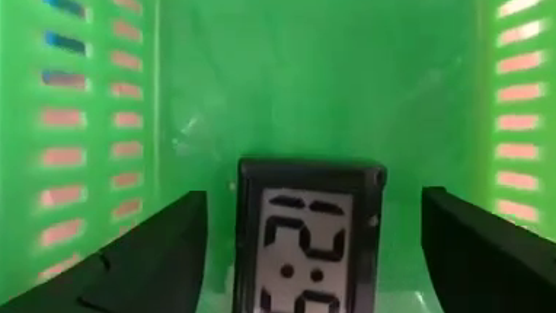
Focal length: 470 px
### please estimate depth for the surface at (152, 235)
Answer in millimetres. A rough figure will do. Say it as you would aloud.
Eighty-one millimetres.

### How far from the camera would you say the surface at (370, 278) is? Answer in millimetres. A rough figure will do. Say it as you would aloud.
One hundred seven millimetres.

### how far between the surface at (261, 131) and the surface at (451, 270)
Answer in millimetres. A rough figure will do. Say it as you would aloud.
Fifty-eight millimetres.

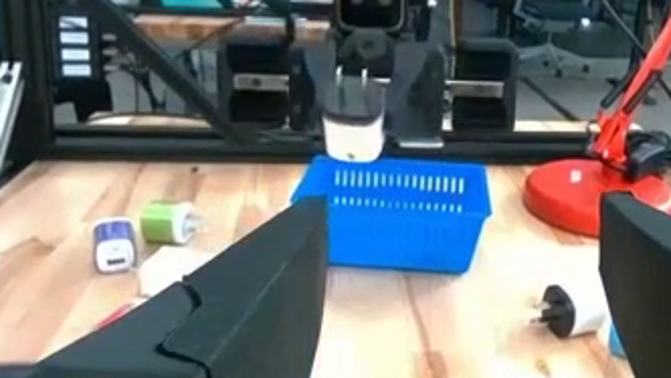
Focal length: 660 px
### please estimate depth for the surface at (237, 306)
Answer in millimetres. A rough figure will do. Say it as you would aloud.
Seventy-two millimetres.

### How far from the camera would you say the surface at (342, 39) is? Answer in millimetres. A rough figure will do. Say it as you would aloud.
Four hundred four millimetres.

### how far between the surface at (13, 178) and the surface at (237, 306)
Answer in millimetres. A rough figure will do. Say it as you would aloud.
Six hundred ninety-seven millimetres.

